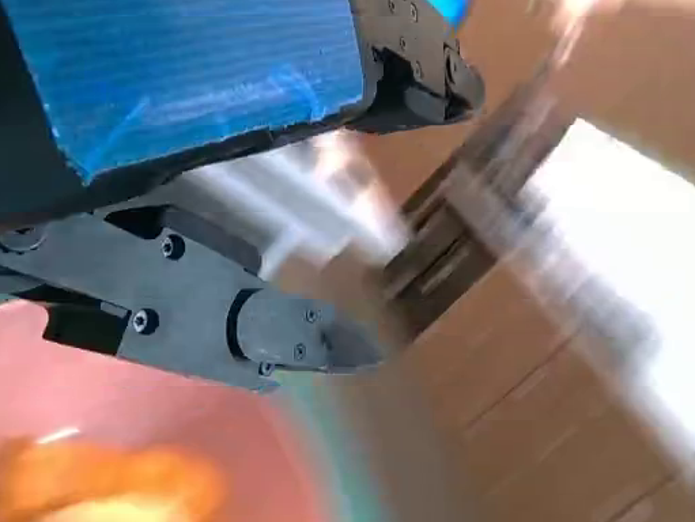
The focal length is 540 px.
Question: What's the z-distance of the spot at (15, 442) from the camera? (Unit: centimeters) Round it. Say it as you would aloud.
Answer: Twenty-five centimetres

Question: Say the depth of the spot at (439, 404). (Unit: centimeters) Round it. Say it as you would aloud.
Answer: Two hundred fifty-eight centimetres

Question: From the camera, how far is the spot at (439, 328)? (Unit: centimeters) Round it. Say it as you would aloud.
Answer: Two hundred seventy-eight centimetres

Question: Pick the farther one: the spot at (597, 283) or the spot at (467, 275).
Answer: The spot at (467, 275)

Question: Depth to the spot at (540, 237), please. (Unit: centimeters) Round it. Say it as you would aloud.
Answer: Two hundred sixty-nine centimetres

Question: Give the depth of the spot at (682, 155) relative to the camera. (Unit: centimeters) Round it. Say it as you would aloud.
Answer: Two hundred forty-five centimetres

